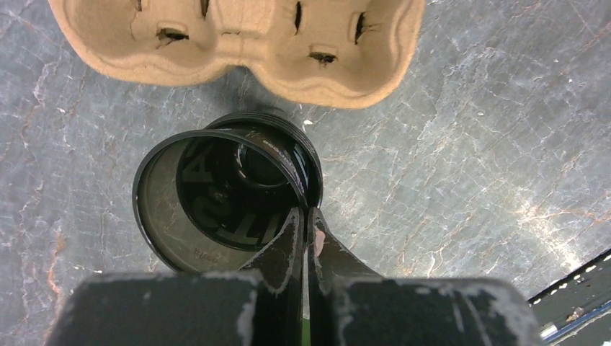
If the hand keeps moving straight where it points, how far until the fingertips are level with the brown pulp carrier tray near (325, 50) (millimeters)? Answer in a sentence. For the fingertips to be even with the brown pulp carrier tray near (325, 50), the arm must advance 132 millimeters.
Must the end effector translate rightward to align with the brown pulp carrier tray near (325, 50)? yes
